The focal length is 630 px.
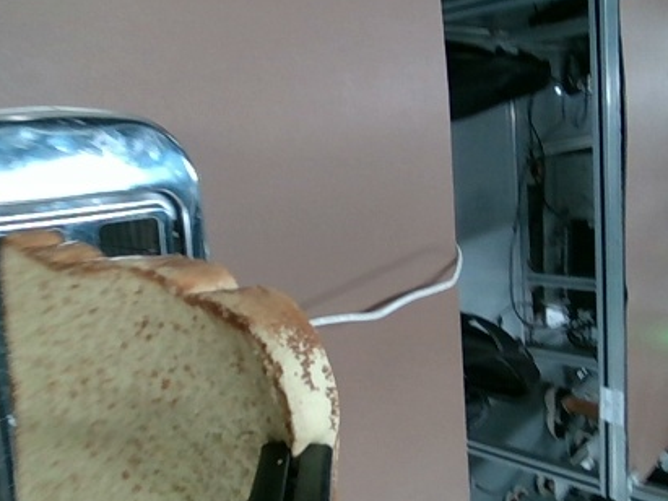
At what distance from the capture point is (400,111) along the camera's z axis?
74.9cm

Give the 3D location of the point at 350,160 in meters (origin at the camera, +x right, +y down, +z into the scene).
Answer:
(0.018, -0.099, 0.694)

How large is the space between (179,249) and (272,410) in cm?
21.0

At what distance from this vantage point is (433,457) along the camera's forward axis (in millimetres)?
841

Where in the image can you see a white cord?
(390, 309)

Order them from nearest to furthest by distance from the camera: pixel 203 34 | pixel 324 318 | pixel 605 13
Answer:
pixel 203 34, pixel 324 318, pixel 605 13

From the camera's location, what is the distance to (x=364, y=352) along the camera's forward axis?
0.730 m

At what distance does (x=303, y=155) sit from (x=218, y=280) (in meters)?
0.475

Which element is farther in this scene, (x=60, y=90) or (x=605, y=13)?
(x=605, y=13)

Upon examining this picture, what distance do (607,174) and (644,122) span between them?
0.540 feet

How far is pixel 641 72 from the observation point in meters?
1.314

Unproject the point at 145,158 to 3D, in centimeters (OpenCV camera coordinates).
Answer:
(-9.8, -4.8, 32.7)

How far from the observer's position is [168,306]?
17.7cm

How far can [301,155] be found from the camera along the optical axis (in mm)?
645

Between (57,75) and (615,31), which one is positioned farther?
(615,31)

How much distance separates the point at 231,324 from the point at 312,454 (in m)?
0.038

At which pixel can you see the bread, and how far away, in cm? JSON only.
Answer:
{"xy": [140, 394], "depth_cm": 18.7}

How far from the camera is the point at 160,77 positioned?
525mm

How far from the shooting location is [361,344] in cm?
72.5
